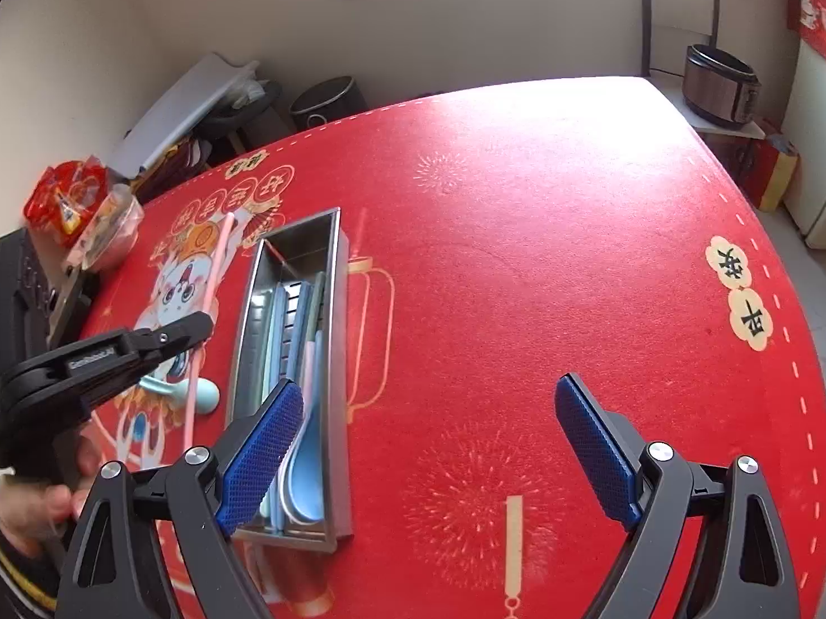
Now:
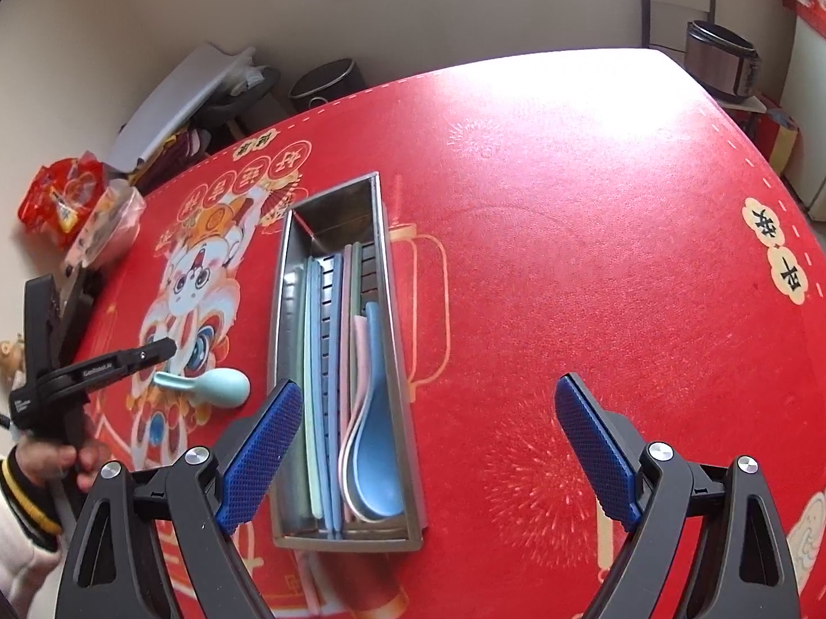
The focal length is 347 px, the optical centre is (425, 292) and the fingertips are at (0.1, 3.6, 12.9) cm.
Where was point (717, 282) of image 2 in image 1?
[663, 326]
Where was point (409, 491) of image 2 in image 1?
[328, 502]
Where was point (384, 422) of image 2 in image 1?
[315, 440]
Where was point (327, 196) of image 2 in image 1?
[298, 226]
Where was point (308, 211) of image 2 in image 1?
[279, 240]
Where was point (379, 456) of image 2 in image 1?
[310, 469]
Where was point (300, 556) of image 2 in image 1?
[248, 547]
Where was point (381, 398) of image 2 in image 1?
[315, 418]
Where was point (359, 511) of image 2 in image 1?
[292, 513]
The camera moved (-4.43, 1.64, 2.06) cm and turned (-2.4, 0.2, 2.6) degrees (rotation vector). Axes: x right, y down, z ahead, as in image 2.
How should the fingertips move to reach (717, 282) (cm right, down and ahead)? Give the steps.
Same point in image 1: (663, 326)
Lens distortion: too large to triangulate
Depth by eye ≈ 19.4 cm
Right of the camera ≈ 22.3 cm
Down from the camera ≈ -0.8 cm
From the fingertips = (right, down, depth) - fingertips = (22.3, -0.8, 19.4) - (0.1, 3.6, 12.9) = (22.2, -4.4, 6.5) cm
Would closing now pinch that exact spot? no
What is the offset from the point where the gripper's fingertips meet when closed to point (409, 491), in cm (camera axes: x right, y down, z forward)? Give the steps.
Same point in image 1: (328, 502)
Lens distortion: too large to triangulate
Depth by eye ≈ 15.8 cm
Right of the camera ≈ -0.8 cm
Down from the camera ≈ 10.3 cm
From the fingertips = (right, down, depth) - fingertips = (-0.8, 10.3, 15.8) - (0.1, 3.6, 12.9) = (-0.9, 6.7, 2.9) cm
Would closing now pinch that exact spot? no
